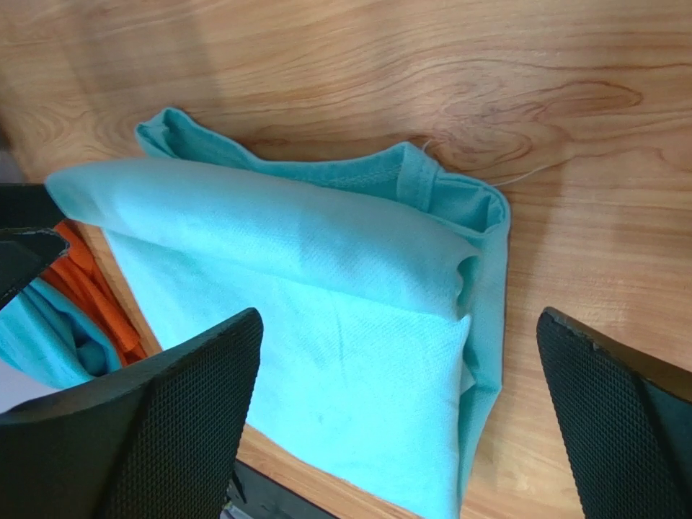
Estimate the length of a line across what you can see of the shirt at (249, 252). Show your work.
Real size ≈ 23.8 cm
Edges: (71, 168), (502, 371)
Size in the image = sqrt((502 - 71)^2 + (371 - 168)^2) = 476 px
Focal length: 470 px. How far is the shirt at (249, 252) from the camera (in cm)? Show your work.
Depth = focal length * real size / size in the image = 470 * 23.8 / 476 = 23.5 cm
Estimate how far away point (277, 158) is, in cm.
24.1
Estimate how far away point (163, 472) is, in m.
0.09
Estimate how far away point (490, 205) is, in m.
0.18
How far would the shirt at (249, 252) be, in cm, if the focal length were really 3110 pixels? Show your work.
Depth = focal length * real size / size in the image = 3110 * 23.8 / 476 = 155.5 cm
